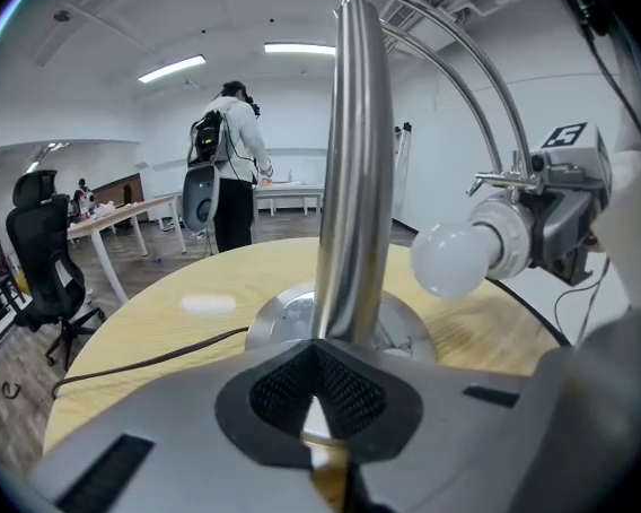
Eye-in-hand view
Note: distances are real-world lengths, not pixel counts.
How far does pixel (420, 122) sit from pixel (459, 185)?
138.4 cm
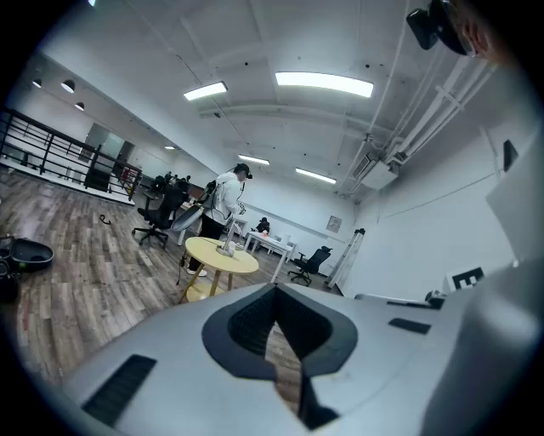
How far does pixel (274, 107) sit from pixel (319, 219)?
385.7 cm
